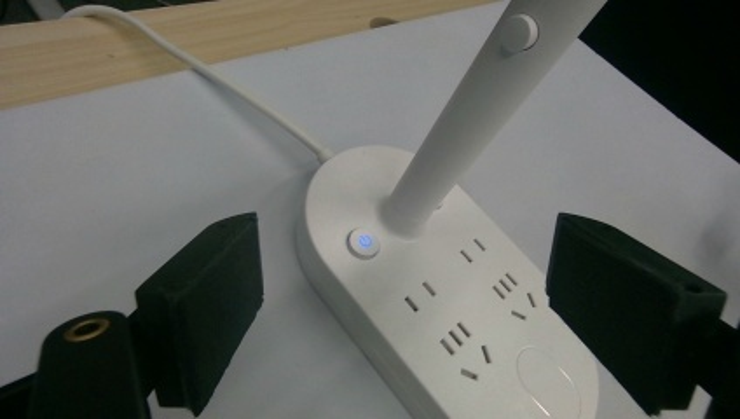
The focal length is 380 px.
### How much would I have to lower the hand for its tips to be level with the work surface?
Roughly 9.5 centimetres.

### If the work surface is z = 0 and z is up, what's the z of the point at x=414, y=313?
Roughly 3.0 centimetres.

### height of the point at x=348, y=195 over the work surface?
Roughly 3.0 centimetres.

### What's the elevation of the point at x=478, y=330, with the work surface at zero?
Roughly 3.1 centimetres.

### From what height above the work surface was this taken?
Roughly 18.6 centimetres.

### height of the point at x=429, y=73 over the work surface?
Roughly 0.0 centimetres.

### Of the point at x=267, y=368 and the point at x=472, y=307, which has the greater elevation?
The point at x=472, y=307.

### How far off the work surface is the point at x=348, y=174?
Roughly 3.0 centimetres.

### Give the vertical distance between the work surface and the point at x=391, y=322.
Roughly 3.0 centimetres.

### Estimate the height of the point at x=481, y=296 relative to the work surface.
Roughly 3.1 centimetres.

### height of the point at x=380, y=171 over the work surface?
Roughly 3.1 centimetres.

